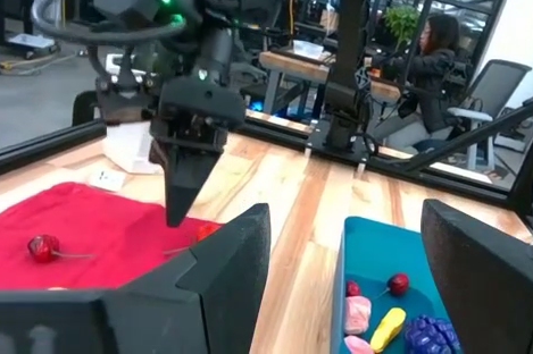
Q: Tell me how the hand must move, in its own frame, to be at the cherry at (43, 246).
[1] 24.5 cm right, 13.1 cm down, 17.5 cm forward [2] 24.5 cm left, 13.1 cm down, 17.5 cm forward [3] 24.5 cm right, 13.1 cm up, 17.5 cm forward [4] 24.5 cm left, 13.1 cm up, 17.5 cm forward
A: 2
